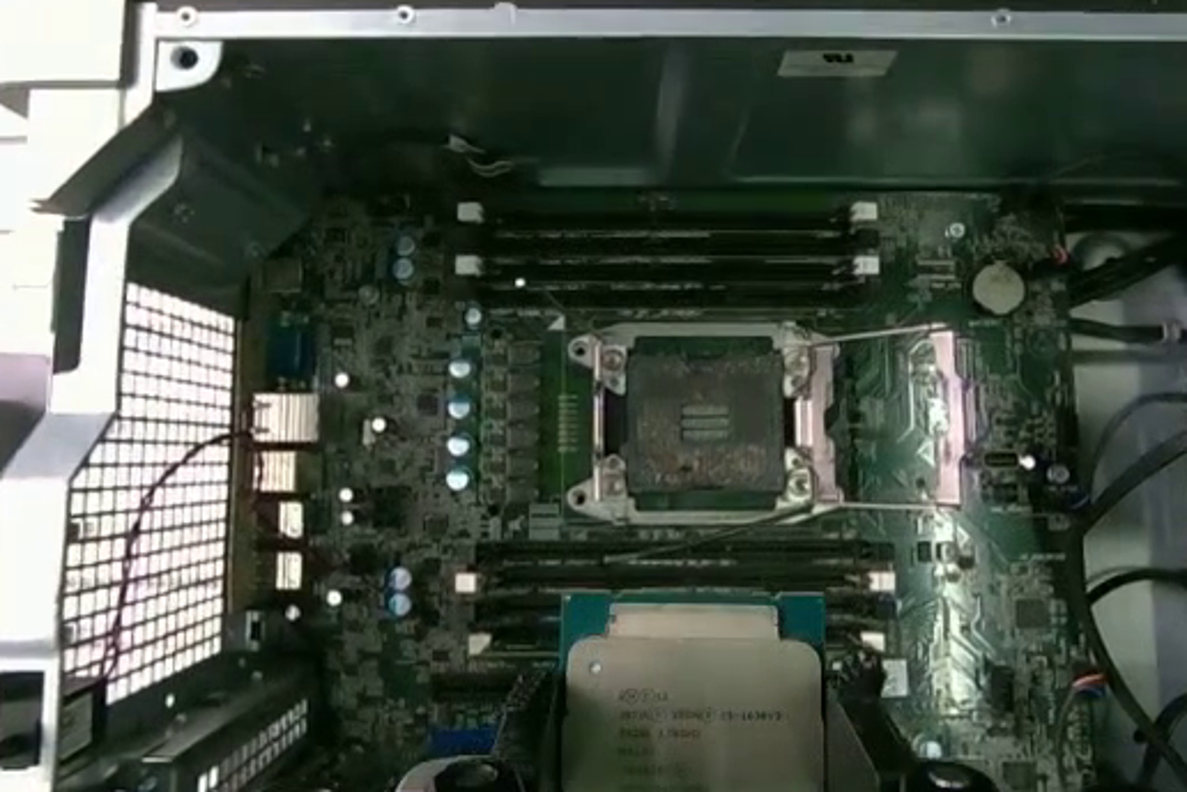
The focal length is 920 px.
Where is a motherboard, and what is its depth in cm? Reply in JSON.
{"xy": [783, 394], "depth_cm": 34.7}
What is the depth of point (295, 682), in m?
0.32
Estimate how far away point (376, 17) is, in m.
0.21
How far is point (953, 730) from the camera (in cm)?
33.6
